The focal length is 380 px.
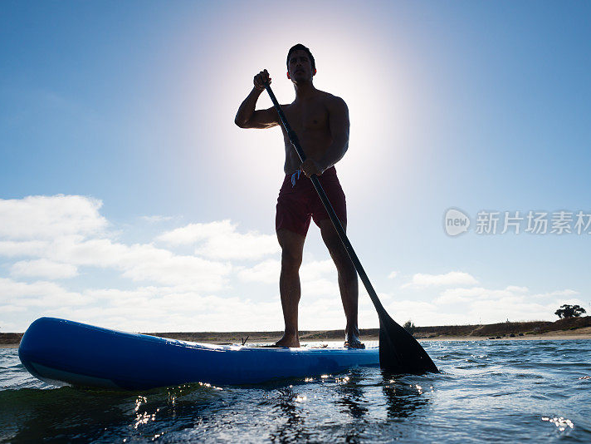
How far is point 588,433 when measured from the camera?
150cm

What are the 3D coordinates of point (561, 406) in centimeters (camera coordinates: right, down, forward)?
(144, 99, 203)

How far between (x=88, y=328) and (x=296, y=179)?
2.60 m

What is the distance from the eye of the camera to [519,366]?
4.63 metres

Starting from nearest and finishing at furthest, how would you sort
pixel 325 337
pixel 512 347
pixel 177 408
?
pixel 177 408
pixel 512 347
pixel 325 337

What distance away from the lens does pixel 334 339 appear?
6014 cm

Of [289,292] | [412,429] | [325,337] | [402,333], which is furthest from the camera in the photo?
[325,337]

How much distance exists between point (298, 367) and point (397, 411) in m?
1.45

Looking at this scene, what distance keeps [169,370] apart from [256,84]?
3.42 meters

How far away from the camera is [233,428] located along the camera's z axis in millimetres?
1647

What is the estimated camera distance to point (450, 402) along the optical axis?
2141 millimetres

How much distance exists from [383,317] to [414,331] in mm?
64482

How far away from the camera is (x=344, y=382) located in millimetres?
2984

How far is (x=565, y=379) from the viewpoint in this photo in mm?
3261

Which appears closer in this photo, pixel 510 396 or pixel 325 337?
pixel 510 396

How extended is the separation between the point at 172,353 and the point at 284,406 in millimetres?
908

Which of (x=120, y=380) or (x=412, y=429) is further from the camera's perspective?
(x=120, y=380)

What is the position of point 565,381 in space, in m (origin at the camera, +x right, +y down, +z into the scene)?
(2.26, 1.33, 3.14)

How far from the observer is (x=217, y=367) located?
2712 mm

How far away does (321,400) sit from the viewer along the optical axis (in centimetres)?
222

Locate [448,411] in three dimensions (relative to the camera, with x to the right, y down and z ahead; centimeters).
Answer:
(78, 96, 192)

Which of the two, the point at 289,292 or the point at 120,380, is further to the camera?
the point at 289,292

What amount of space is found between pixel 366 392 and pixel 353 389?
6.0 inches
